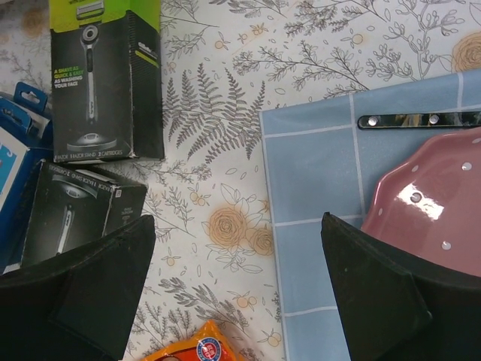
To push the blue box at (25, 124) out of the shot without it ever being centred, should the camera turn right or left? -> right
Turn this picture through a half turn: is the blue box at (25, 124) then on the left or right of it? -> right
